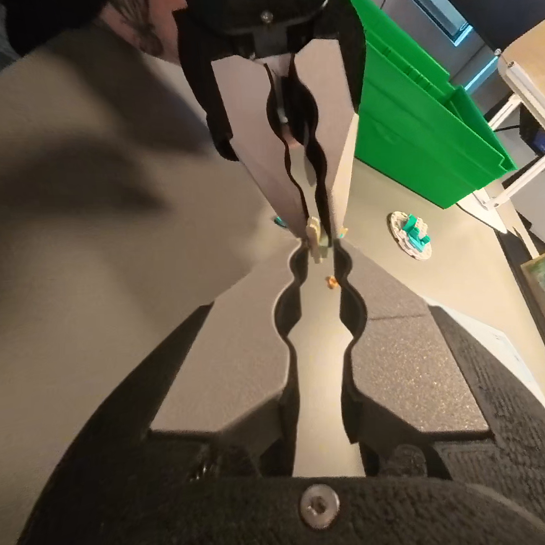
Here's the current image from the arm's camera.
**Question:** Which sits further from the lens, the spot at <159, 157> or the spot at <12, 377>?
**Answer:** spot at <159, 157>

**Question:** Which sits further from the lens, the spot at <296, 345> or the green bin at pixel <412, 113>?
**Answer:** green bin at pixel <412, 113>

**Question:** Which sits further from the lens, the spot at <413, 301> or the spot at <335, 298>?
**Answer:** spot at <335, 298>

**Question:** Which sits further from the lens, the spot at <326, 106> or the spot at <524, 11>?
**Answer:** spot at <524, 11>

**Question:** How far do you reckon the spot at <326, 106> is from the green bin at pixel <412, 113>, in cm? Roughly is fine. Digits only.
**Answer:** 23

